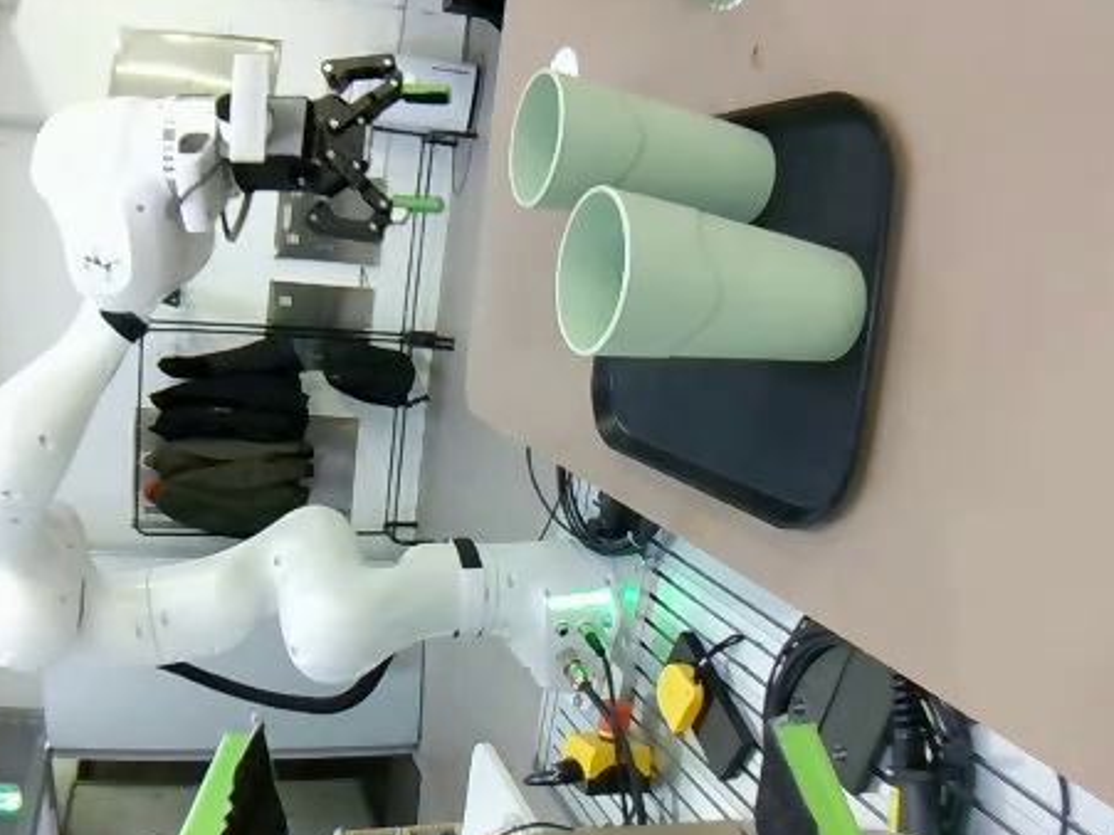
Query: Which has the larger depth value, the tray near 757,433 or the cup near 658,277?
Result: The tray.
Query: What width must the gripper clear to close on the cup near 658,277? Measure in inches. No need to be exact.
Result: 3 inches.
